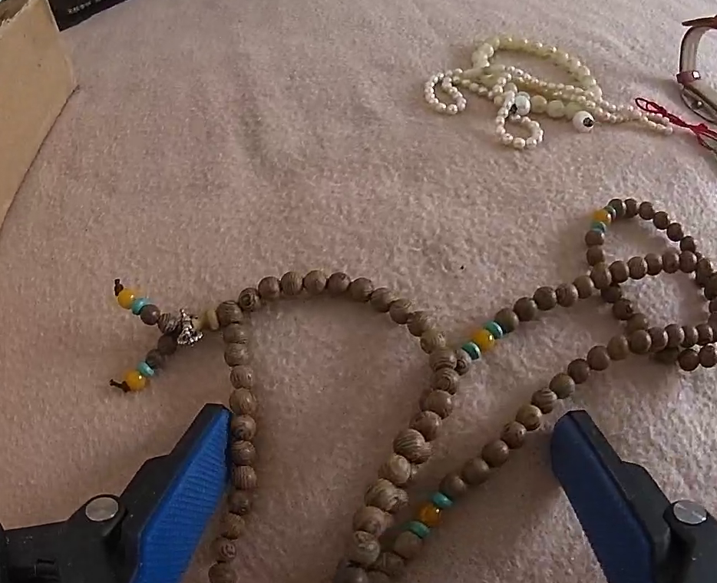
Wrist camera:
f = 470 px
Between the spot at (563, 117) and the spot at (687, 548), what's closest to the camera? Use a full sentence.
When the spot at (563, 117) and the spot at (687, 548) are compared by distance to the camera, the closer is the spot at (687, 548).

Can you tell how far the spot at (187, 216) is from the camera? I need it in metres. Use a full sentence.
The spot at (187, 216) lies at roughly 0.153 m from the camera.

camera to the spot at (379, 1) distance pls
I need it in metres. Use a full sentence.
The distance between the camera and the spot at (379, 1) comes out to 0.234 m.

